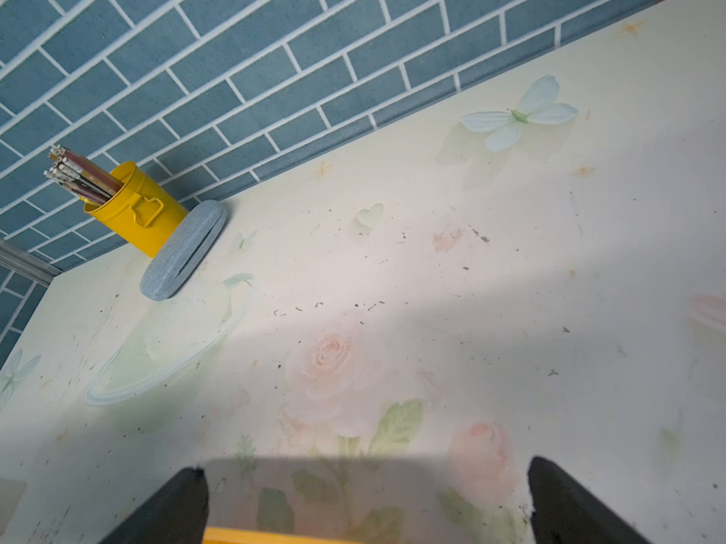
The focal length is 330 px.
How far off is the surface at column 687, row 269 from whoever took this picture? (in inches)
9.3 inches.

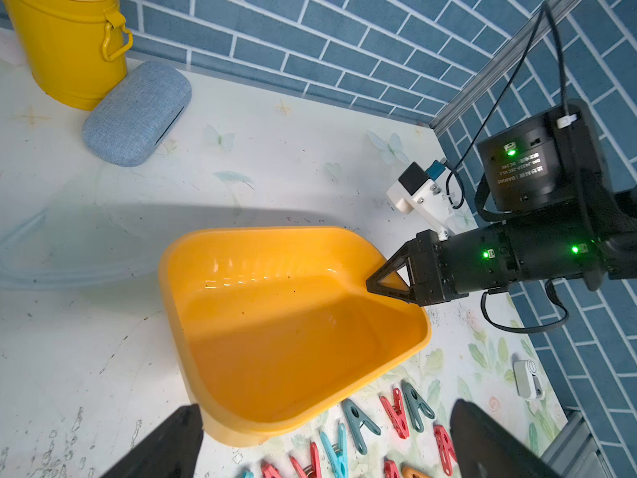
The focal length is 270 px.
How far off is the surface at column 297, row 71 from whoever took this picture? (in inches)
20.5 inches.

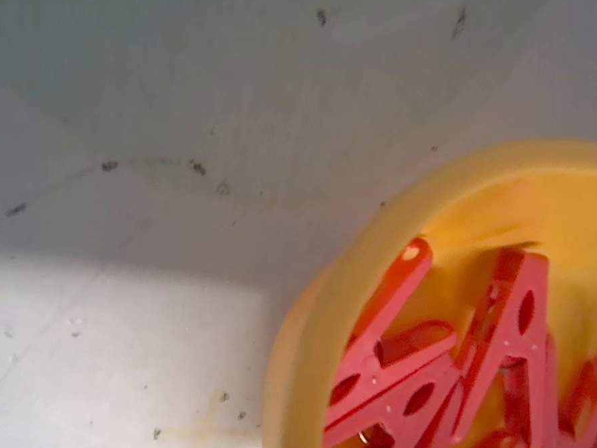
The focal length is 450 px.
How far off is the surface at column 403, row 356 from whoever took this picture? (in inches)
5.0 inches.

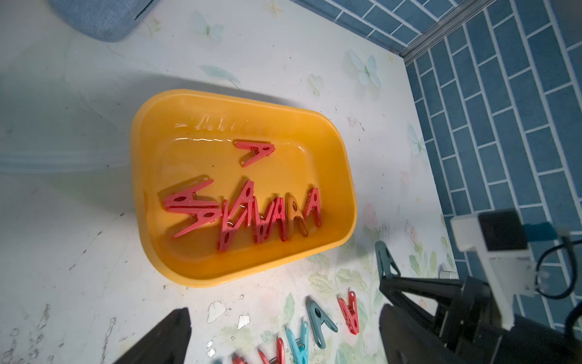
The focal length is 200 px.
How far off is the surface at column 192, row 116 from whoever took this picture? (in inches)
8.6 inches.

